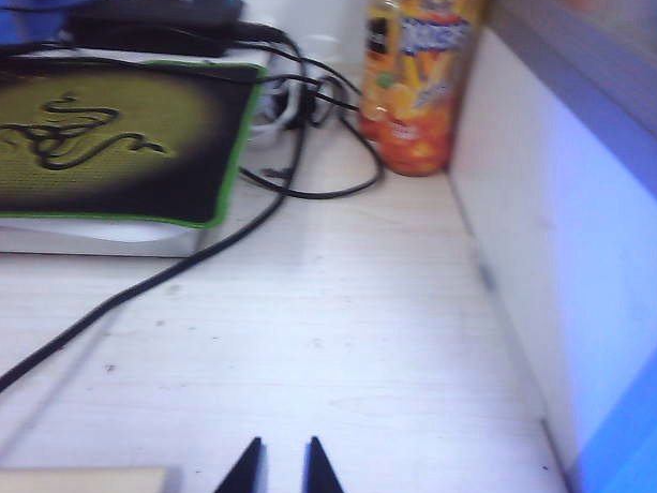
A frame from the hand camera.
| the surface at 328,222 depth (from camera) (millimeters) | 380 |
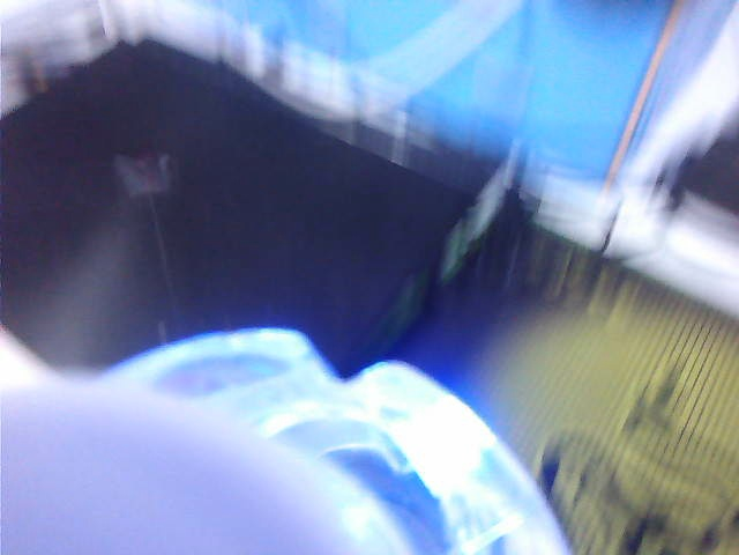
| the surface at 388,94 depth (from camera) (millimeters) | 398 |
